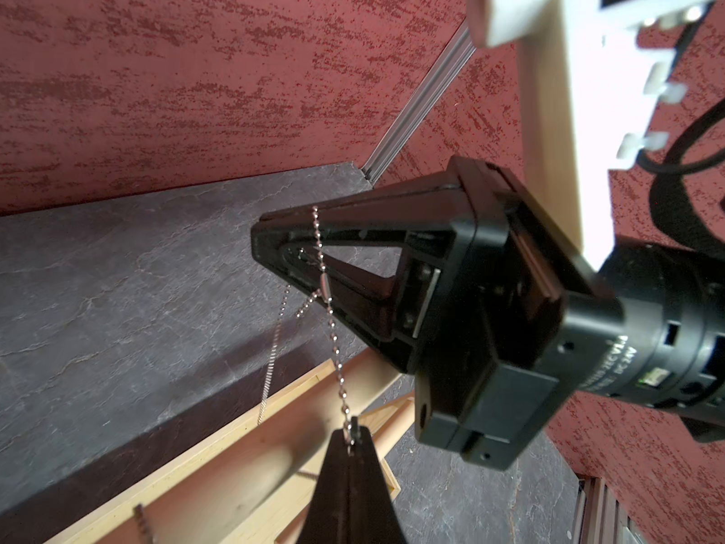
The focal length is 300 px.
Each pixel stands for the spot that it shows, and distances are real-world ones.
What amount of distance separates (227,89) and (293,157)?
0.596 feet

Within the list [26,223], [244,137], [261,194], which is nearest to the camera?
[26,223]

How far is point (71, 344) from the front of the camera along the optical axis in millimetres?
261

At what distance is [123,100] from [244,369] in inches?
10.71

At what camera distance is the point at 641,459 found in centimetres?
54.3

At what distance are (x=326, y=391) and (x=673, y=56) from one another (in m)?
0.134

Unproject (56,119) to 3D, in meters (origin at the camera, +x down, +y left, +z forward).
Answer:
(-0.124, 0.264, 0.252)

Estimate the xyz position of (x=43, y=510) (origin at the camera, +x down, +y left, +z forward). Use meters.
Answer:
(0.161, 0.230, 0.211)

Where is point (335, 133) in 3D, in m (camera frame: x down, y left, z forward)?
(-0.224, 0.049, 0.528)

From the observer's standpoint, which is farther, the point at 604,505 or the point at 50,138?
the point at 604,505

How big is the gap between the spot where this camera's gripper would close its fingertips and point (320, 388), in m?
0.022

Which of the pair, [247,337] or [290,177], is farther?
[290,177]

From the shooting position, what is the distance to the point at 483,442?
9.2cm

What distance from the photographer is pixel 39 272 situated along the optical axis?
0.890ft

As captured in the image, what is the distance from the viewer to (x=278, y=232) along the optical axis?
0.381 feet

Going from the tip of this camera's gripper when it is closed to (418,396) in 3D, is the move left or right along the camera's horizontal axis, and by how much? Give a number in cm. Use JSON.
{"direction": "right", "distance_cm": 2.4}

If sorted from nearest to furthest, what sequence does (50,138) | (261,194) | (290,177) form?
(50,138), (261,194), (290,177)

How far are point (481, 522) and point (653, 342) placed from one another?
1.409 ft

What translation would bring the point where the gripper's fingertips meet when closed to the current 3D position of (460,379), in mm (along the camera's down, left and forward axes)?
(-19, -34, 1)

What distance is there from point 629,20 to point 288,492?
0.369m

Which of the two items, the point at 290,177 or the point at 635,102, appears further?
the point at 290,177

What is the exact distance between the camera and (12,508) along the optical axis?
0.204 metres

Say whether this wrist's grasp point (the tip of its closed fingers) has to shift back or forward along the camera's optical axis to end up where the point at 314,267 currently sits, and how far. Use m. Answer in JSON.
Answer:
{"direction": "forward", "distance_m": 0.032}

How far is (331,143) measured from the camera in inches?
21.47

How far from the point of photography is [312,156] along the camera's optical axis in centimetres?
54.2

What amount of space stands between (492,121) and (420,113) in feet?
0.441

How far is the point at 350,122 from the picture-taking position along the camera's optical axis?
530mm
